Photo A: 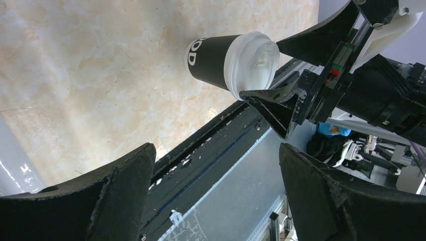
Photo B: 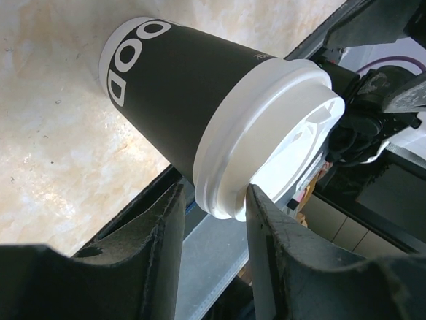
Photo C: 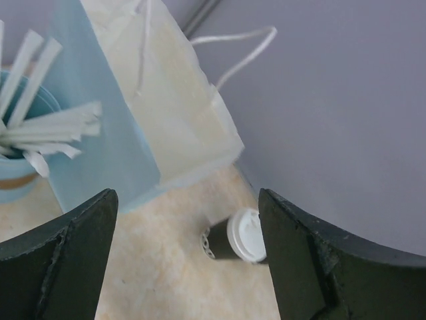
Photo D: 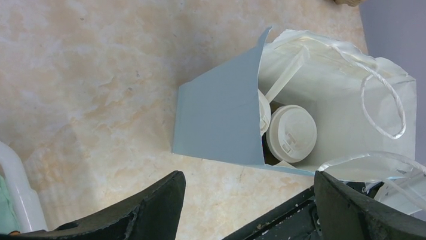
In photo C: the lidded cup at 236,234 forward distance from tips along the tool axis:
129 millimetres
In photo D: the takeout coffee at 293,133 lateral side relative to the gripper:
right
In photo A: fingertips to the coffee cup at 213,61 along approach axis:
161 millimetres
